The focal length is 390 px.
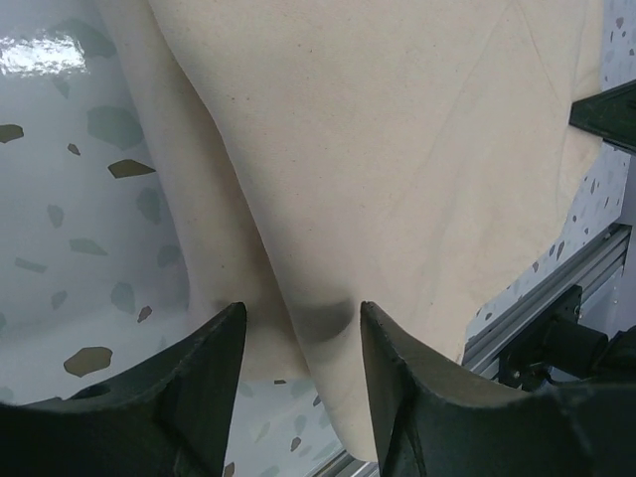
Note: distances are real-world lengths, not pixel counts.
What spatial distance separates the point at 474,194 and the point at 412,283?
0.066m

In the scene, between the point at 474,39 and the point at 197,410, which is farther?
the point at 474,39

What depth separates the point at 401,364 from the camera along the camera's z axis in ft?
0.279

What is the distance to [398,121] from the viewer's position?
0.514ft

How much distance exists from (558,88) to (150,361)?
0.258m

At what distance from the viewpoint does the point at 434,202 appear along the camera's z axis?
189 mm

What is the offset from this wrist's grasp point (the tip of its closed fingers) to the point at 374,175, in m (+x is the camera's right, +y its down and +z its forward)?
(0.028, -0.051, 0.007)

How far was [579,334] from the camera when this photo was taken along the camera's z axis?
1.524ft

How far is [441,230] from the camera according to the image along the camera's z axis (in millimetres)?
201

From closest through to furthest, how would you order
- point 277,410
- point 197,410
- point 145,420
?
point 145,420, point 197,410, point 277,410

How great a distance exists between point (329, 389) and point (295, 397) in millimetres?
110

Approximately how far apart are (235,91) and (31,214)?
0.102 meters

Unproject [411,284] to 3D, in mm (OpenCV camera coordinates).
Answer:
(43, 21, 192)

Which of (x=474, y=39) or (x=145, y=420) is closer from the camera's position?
(x=145, y=420)

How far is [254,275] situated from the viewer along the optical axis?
146 mm

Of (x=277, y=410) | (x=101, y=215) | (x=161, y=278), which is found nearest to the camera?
(x=101, y=215)

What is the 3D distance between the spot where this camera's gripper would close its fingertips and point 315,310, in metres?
0.005

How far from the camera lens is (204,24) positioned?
4.04 inches

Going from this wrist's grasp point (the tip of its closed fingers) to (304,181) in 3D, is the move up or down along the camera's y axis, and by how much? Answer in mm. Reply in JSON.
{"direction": "up", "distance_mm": 45}

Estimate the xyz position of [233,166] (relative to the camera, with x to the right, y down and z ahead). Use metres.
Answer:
(-0.030, -0.025, 0.128)

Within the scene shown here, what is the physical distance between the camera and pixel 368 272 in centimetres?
16.5

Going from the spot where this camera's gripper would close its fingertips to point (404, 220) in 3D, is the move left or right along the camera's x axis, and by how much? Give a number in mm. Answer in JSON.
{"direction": "right", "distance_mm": 45}

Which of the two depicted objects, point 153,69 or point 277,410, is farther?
point 277,410

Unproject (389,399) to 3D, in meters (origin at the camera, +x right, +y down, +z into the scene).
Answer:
(0.015, 0.036, 0.088)

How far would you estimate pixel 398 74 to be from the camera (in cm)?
14.9

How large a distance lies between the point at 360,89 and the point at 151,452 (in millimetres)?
125
